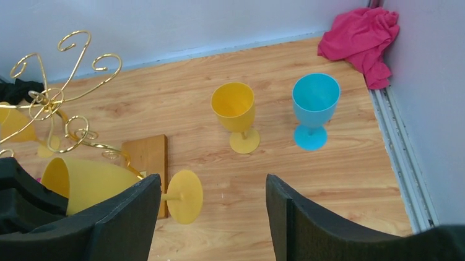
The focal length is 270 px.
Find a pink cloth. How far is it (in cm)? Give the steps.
Location: (357, 39)
Opposite edges: (322, 38), (384, 50)
Apparent span = √((384 − 322)² + (50 − 38)²) = 63 px
Real span ≈ 14.8 cm
Distance from the camera = focal length × real span / apparent span = 270 × 14.8 / 63 = 63.4 cm
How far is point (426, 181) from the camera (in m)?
0.559
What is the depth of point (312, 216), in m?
0.086
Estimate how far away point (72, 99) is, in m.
0.822
